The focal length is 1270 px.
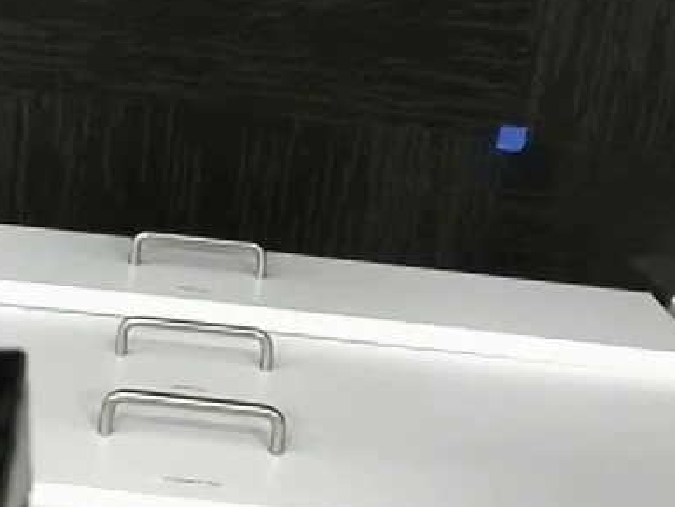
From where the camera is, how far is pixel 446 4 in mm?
1161

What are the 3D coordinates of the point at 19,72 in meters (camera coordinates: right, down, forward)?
(-0.291, -0.167, 1.141)

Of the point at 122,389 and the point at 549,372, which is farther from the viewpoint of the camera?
the point at 549,372

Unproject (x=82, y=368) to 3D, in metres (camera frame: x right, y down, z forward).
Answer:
(-0.171, 0.078, 0.839)

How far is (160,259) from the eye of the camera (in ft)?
3.386

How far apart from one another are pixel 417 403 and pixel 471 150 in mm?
394

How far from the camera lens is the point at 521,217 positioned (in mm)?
1228

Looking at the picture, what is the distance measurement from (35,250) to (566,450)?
445mm

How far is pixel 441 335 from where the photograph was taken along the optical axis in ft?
3.203

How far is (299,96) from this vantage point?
3.847 ft

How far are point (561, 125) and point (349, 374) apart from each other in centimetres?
41.1

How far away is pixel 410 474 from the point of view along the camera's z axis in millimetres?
756

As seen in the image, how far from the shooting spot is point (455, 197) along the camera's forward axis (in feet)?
3.987

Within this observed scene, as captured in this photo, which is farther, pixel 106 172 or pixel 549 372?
pixel 106 172

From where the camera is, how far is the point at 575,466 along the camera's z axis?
0.805 meters

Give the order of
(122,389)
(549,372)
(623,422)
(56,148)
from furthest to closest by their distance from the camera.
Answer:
1. (56,148)
2. (549,372)
3. (623,422)
4. (122,389)

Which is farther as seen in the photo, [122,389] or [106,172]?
[106,172]

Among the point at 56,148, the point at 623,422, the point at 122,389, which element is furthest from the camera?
the point at 56,148

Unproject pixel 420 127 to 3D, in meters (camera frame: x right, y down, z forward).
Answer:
(0.073, -0.115, 1.193)

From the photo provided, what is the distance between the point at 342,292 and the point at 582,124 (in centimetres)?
31.8

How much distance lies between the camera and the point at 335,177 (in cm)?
119.8

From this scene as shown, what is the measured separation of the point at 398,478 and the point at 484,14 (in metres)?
0.549

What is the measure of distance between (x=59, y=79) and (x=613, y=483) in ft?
2.043
